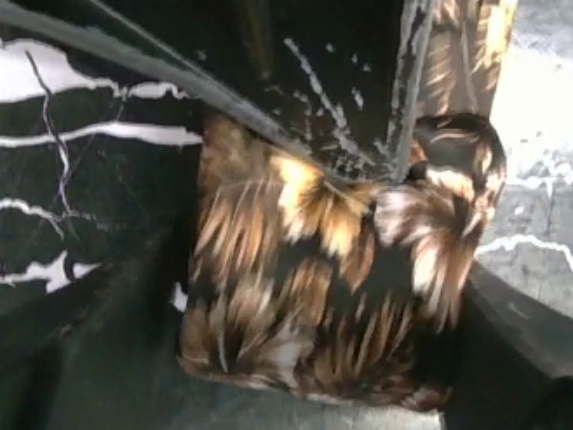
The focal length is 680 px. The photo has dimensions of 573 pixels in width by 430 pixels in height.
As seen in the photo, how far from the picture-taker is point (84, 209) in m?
0.15

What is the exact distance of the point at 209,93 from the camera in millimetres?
105

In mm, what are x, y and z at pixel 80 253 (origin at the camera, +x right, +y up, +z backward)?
(-46, -8, -154)

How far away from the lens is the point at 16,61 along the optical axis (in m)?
0.15

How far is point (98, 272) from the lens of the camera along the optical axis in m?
0.12

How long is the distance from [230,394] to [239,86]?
0.08 meters

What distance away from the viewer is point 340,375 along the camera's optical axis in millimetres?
116

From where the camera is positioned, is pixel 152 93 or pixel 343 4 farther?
pixel 152 93

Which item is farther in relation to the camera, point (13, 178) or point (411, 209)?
point (13, 178)

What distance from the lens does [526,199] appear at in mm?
158

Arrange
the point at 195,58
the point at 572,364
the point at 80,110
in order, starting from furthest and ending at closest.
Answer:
1. the point at 80,110
2. the point at 195,58
3. the point at 572,364

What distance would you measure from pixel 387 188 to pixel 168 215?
59 millimetres

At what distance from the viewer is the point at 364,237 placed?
0.11m

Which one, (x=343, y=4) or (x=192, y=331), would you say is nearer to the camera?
(x=343, y=4)

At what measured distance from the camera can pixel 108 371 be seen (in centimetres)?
10.2

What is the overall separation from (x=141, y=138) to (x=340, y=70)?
6.5 centimetres

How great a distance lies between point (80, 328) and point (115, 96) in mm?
71

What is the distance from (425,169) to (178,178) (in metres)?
0.06

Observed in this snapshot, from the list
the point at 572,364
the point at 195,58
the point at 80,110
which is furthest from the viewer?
the point at 80,110

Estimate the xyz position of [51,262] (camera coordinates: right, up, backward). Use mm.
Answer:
(-52, -10, -154)

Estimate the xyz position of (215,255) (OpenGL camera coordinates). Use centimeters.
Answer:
(-1.2, -0.7, -11.5)

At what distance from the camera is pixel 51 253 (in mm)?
153

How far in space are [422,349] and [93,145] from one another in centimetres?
8.4
